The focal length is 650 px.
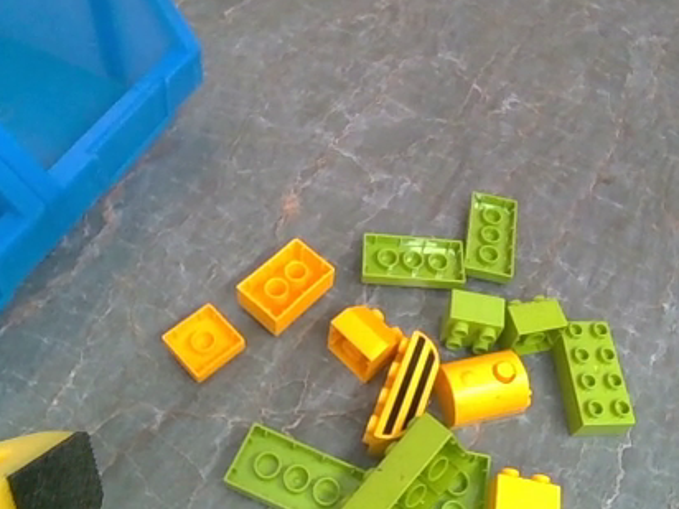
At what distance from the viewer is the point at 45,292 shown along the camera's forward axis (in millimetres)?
388

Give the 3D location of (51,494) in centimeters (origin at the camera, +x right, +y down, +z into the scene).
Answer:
(-3.7, 3.1, 8.8)

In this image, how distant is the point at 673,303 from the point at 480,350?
0.15 m

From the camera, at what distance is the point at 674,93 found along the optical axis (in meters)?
0.54

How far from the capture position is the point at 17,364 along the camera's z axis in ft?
1.19

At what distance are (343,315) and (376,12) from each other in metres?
0.32

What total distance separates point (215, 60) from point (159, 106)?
10.9 centimetres

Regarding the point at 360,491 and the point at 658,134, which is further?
the point at 658,134

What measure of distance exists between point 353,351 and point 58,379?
0.513 feet

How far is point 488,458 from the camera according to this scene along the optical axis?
337mm

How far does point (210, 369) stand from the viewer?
14.05 inches

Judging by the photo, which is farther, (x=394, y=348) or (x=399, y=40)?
(x=399, y=40)

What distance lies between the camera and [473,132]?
19.30 inches

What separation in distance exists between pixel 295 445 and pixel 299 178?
0.615 feet

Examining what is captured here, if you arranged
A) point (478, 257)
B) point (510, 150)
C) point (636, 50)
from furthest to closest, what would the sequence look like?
1. point (636, 50)
2. point (510, 150)
3. point (478, 257)

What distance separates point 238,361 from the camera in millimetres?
372

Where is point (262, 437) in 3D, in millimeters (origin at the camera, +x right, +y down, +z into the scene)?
(-38, 93, 342)

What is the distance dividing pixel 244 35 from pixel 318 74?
7.4 cm

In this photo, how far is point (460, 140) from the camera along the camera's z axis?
48.4 cm

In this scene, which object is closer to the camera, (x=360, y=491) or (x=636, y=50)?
(x=360, y=491)

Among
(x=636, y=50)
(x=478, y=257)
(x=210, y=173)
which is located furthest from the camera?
(x=636, y=50)

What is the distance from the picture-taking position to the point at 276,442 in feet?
1.12

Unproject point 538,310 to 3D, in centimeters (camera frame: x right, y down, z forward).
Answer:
(11.5, 3.3, 36.8)
